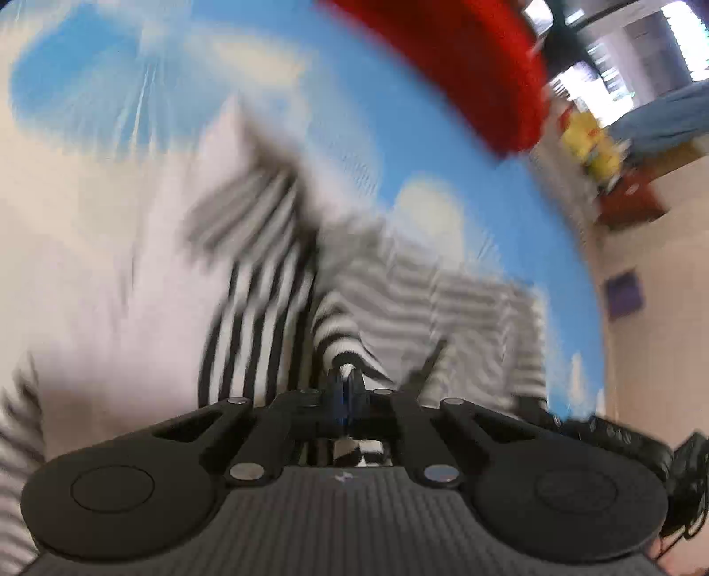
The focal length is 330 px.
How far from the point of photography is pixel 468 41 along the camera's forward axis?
426 mm

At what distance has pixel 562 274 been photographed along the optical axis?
0.722 m

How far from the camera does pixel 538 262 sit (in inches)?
23.68

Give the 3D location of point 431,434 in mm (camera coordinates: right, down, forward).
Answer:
(21, 35, 75)

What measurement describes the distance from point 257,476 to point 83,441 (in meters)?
0.132

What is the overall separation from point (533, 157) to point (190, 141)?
1.147 metres

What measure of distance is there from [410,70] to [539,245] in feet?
1.512

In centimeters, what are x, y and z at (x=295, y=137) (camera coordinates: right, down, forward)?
(-4.4, -13.9, 26.4)

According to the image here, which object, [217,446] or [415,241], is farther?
[415,241]

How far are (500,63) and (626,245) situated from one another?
129.6 centimetres

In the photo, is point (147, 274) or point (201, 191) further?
point (201, 191)

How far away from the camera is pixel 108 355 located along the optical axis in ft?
0.446

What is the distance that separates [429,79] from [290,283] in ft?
1.838

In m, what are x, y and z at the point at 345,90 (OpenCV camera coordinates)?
(0.000, -0.245, 0.342)

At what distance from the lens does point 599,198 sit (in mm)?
1167

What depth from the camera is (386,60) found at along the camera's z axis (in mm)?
457

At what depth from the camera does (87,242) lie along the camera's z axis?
141 millimetres

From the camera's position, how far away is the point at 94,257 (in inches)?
5.61

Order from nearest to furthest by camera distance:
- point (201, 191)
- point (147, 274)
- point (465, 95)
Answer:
point (147, 274)
point (201, 191)
point (465, 95)

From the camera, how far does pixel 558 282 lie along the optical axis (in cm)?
67.0

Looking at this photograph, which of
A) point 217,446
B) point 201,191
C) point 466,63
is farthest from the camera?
point 466,63

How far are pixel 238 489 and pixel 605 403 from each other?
1.201 meters

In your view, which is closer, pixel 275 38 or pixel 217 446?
pixel 217 446
